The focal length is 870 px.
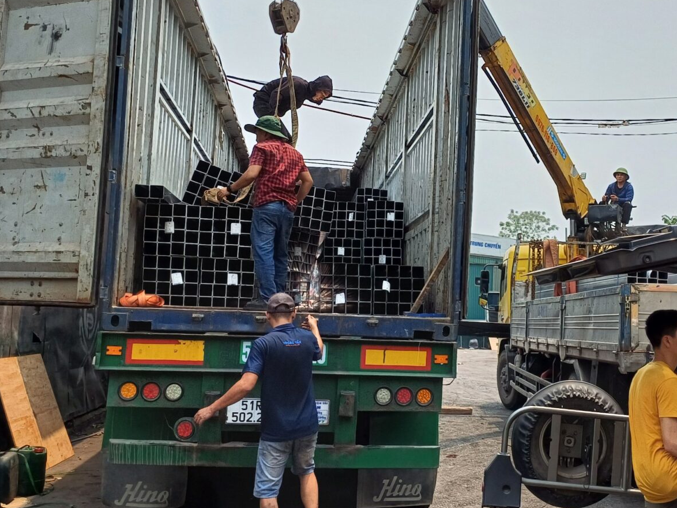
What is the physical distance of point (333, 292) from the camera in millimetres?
6928

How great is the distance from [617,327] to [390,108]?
366 cm

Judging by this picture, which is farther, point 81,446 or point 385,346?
point 81,446

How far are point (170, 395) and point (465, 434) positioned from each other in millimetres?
5843

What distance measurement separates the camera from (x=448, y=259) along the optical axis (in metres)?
5.87

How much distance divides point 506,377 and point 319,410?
319 inches

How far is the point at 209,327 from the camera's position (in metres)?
5.48

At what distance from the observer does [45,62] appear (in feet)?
21.0

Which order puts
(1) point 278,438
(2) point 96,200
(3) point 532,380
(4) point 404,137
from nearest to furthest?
(1) point 278,438
(2) point 96,200
(4) point 404,137
(3) point 532,380

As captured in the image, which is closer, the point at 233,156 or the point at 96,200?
the point at 96,200

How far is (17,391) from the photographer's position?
8.51 meters

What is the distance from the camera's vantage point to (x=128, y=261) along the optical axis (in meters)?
6.11

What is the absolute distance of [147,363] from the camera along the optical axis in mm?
5423

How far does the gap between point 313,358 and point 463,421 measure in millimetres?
6935

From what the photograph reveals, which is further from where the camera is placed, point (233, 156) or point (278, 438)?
point (233, 156)

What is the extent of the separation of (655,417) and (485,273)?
34.0ft

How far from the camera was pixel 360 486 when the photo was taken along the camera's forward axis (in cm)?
567

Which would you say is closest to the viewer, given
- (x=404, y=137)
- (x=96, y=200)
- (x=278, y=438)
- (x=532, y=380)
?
(x=278, y=438)

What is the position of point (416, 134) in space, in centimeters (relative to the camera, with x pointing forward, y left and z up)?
(780, -71, 108)

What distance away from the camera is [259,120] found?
265 inches

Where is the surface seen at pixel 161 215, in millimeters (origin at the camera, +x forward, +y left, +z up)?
(6447, 1264, 280)

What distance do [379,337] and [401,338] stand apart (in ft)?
0.46

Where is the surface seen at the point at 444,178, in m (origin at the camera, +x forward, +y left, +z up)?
(6.25, -0.77, 0.55)
